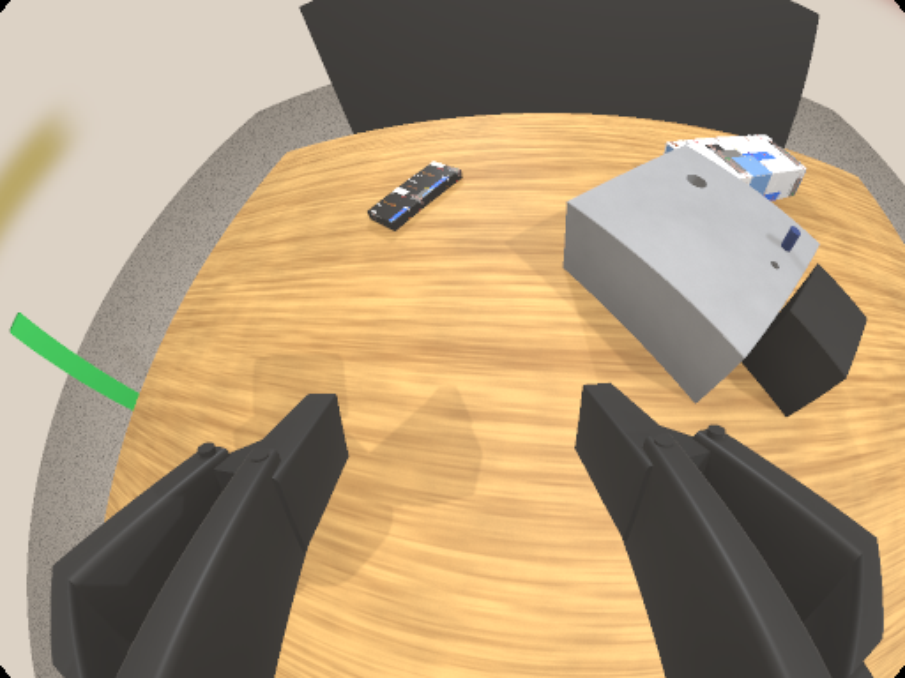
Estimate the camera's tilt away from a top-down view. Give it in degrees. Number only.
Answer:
32
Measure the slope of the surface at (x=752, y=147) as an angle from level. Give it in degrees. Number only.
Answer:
0
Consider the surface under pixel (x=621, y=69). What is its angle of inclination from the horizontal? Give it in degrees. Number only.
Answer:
90
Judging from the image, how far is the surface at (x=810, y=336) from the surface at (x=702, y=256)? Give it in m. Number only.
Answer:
0.076
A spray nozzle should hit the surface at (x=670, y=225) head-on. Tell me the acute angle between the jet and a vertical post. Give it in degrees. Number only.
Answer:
0
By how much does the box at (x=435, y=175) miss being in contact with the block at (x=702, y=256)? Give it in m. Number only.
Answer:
0.140
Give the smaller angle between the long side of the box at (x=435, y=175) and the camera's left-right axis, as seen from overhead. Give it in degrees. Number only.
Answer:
47
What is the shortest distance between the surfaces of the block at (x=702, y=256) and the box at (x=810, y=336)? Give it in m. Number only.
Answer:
0.004
